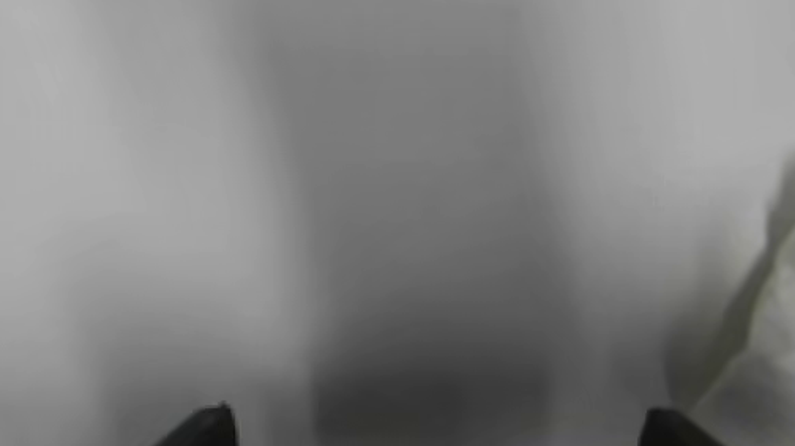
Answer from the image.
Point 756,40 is 0 cm above the table.
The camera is 12 cm above the table.
